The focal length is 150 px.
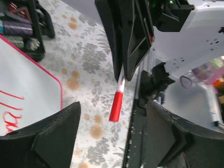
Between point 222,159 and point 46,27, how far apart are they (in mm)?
603

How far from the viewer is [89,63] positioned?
0.584 metres

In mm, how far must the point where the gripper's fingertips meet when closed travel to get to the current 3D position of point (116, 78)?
77

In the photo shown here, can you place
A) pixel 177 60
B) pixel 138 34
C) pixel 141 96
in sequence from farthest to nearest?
pixel 141 96 > pixel 177 60 > pixel 138 34

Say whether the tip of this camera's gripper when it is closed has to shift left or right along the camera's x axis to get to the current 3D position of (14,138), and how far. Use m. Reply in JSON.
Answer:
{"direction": "left", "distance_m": 0.037}

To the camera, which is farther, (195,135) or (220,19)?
(220,19)

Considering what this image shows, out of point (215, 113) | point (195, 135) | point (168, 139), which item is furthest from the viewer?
point (215, 113)

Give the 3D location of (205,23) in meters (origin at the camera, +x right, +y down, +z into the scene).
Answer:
(0.210, -0.137, 0.330)

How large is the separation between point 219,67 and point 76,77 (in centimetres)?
78.6

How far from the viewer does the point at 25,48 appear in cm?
42.9

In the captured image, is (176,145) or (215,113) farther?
(215,113)

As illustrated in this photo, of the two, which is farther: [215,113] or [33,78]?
[215,113]

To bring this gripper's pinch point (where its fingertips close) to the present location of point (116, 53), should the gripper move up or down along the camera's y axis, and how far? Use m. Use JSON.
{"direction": "up", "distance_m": 0.065}

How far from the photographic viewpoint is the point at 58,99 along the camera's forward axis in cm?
41.4

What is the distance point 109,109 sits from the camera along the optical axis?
52.6cm

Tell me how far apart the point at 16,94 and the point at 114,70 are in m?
0.192

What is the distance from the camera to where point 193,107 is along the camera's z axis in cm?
76.7

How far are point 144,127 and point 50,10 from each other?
59.4 cm

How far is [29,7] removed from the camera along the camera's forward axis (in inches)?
19.87

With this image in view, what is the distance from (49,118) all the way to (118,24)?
0.171 meters

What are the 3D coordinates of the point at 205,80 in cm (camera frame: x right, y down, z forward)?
(57.8, -2.5, 91.1)

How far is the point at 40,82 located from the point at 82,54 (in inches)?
10.28

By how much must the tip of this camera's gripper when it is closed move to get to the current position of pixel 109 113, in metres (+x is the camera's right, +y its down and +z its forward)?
(-0.011, 0.080, 0.367)

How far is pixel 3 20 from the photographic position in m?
0.431

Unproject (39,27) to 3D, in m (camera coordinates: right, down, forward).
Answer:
(-0.231, -0.182, 0.486)

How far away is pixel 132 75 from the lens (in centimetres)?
22.3

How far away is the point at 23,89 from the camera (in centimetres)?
29.8
